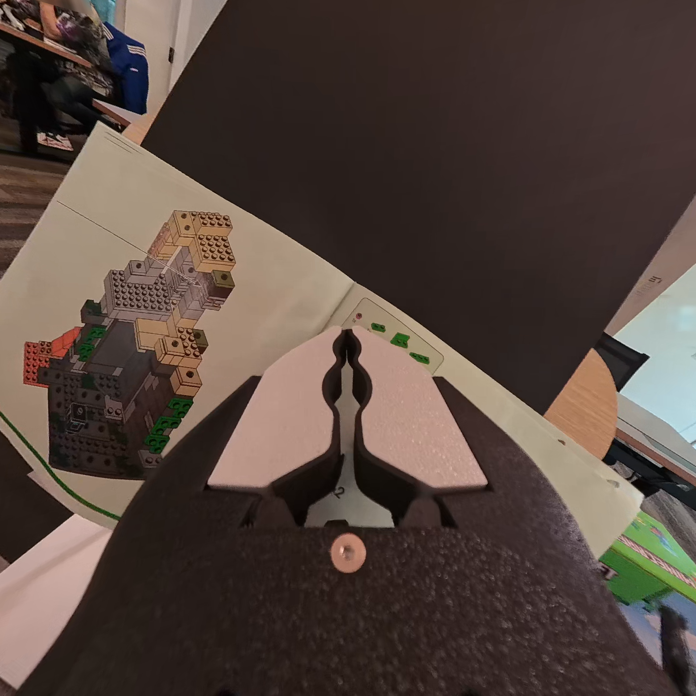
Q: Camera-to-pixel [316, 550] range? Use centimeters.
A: 5.0cm
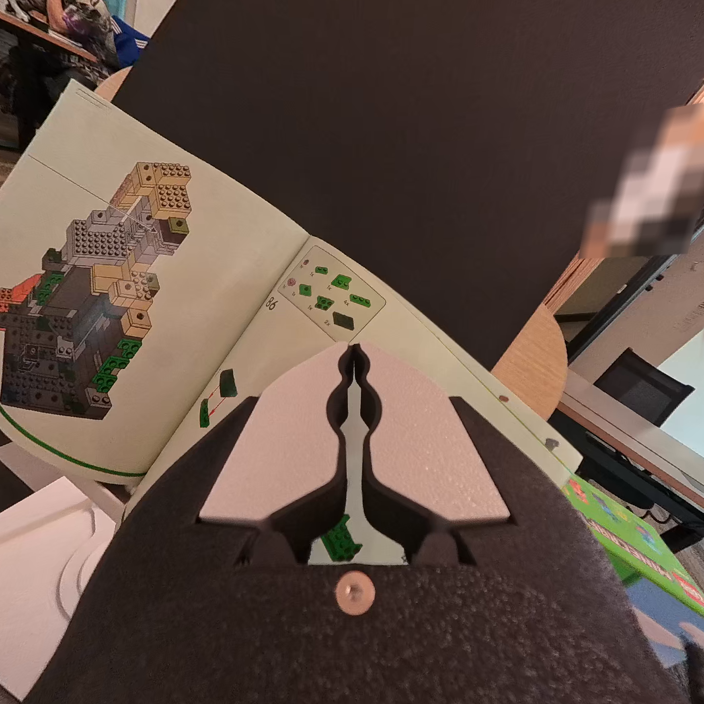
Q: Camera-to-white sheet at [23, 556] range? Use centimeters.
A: 26.2cm
